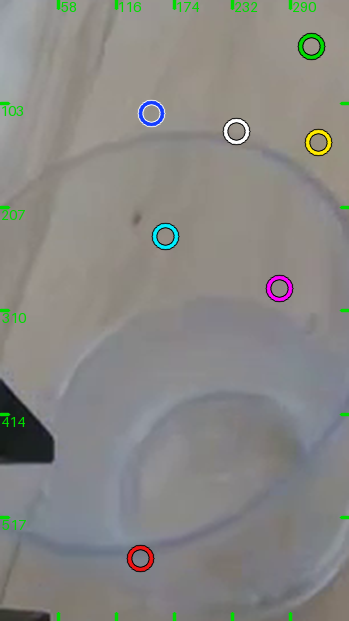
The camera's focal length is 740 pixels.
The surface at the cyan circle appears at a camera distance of 22.9 cm.
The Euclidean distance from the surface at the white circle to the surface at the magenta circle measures 5.9 cm.
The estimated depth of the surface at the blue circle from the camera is 25.6 cm.
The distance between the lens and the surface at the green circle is 25.2 cm.
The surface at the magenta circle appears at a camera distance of 20.8 cm.
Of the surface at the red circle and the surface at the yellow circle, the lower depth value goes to the surface at the red circle.
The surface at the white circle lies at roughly 24.2 cm from the camera.
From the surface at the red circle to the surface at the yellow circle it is 13.1 cm.
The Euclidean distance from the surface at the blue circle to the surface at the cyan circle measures 4.9 cm.
